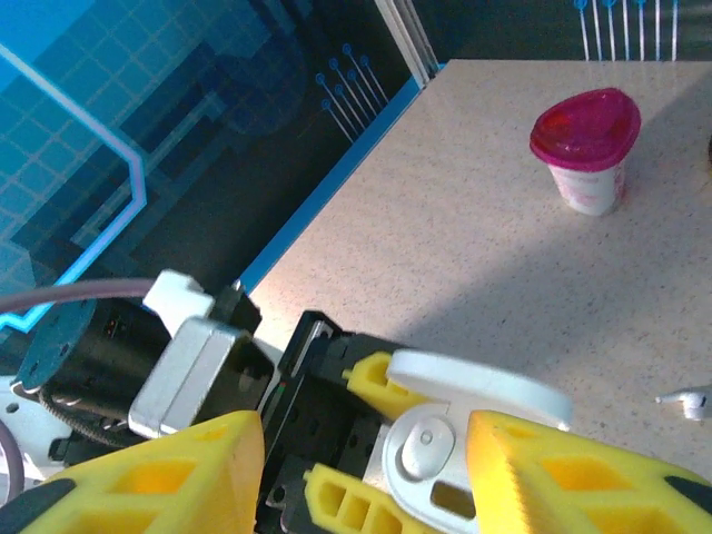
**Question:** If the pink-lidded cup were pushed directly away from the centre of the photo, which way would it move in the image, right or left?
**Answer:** Right

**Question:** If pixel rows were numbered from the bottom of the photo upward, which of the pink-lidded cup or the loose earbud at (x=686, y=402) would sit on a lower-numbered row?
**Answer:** The loose earbud

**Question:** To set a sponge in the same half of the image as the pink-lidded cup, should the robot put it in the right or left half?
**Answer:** Right

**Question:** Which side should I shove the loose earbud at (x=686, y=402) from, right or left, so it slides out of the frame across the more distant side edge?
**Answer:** Right

